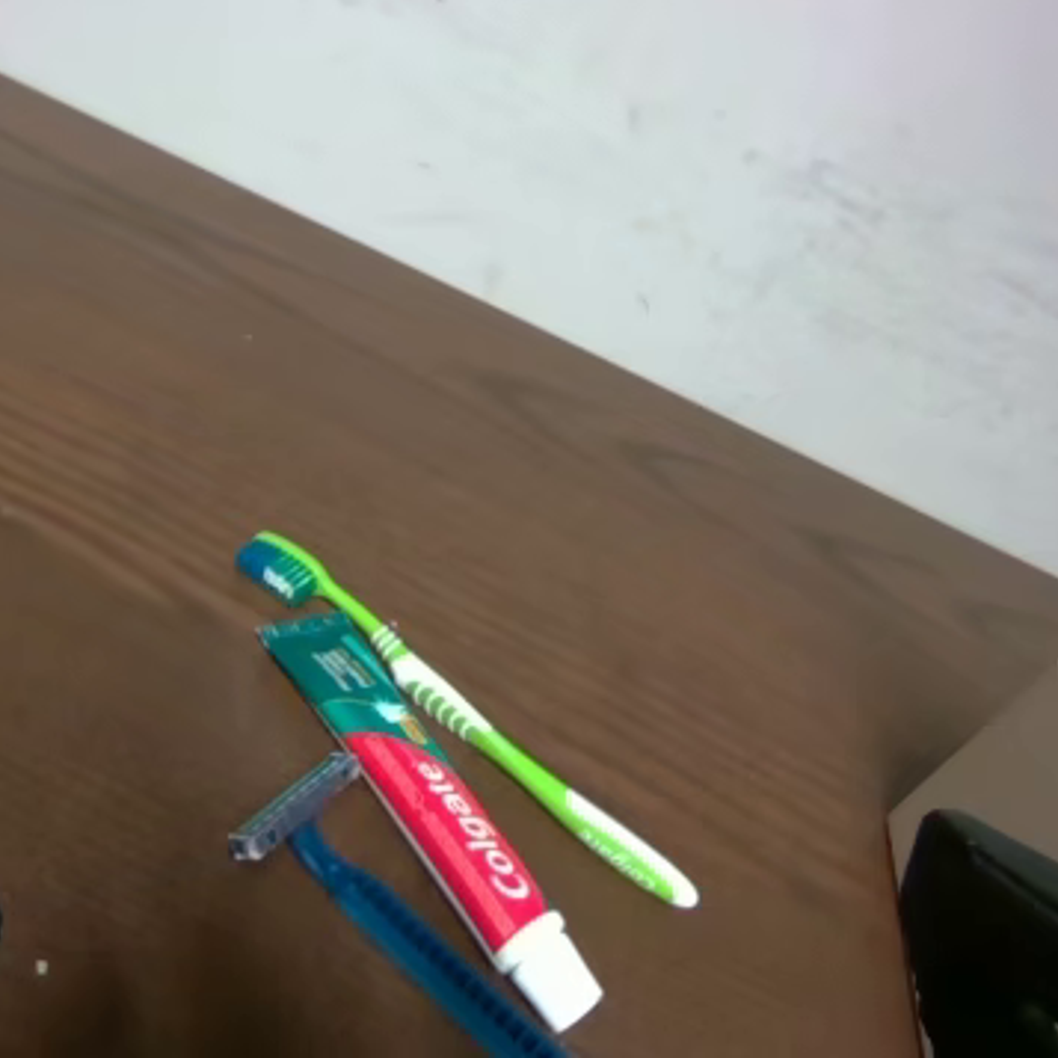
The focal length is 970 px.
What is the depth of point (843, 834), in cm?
35.0
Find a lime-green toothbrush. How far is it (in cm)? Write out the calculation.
Pixel: (277, 558)
Opposite edges: (251, 542), (698, 899)
Span in the image = sqrt((698 - 251)^2 + (899 - 542)^2) = 572 px
Physical span: about 18.7 cm
Depth = focal length * physical span / span in the image = 970 * 18.7 / 572 = 31.7 cm
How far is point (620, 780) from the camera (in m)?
0.33
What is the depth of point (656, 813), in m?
0.32
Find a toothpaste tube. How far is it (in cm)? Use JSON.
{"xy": [315, 644], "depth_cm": 30.8}
